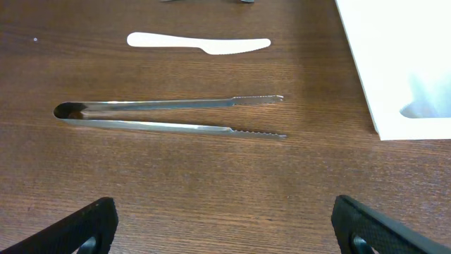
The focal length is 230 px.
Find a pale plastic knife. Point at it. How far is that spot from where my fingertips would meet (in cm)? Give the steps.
Where the fingertips would meet: at (224, 208), depth: about 9.5 cm
Pale plastic knife: at (215, 46), depth: about 26.7 cm
Ahead = object depth - fingertip depth = 26.7 - 9.5 = 17.2 cm
Right of the fingertips: about -1.2 cm
Down from the fingertips: about -12.8 cm
Distance = sqrt(ahead^2 + right^2 + down^2) = sqrt(17.2^2 + (-1.2)^2 + (-12.8)^2) = 21.5 cm
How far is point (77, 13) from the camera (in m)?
0.324
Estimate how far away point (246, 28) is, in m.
0.276
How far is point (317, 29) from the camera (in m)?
0.264
